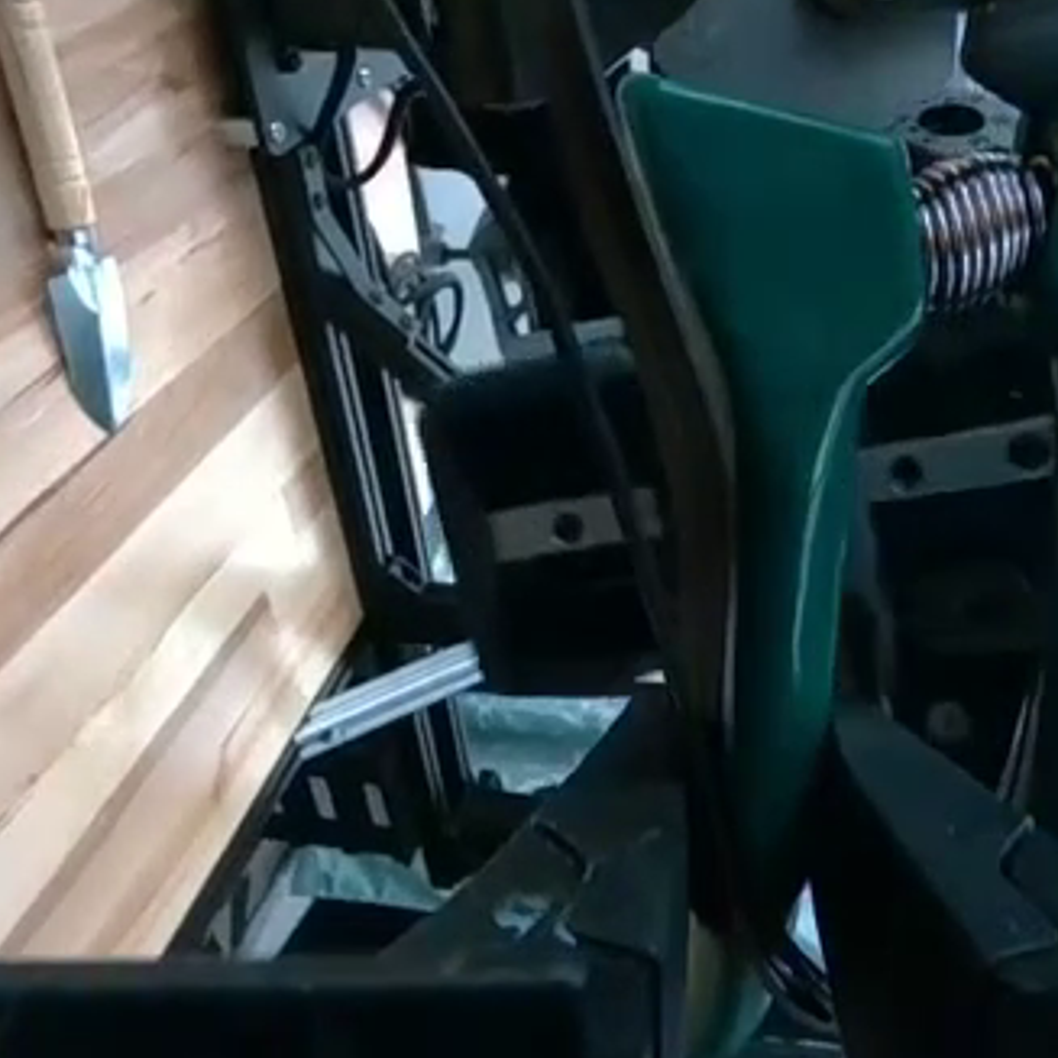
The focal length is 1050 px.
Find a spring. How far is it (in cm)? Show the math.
Pixel: (975, 192)
Edges: (975, 156), (992, 290)
Span in the image = sqrt((992 - 975)^2 + (290 - 156)^2) = 135 px
Physical span ≈ 1.2 cm
Distance = focal length * physical span / span in the image = 1050 * 1.2 / 135 = 9.3 cm
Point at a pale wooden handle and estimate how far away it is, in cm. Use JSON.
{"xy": [21, 30], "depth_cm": 34.2}
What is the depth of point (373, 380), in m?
0.618
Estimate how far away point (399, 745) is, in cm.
76.2
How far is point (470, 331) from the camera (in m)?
0.704
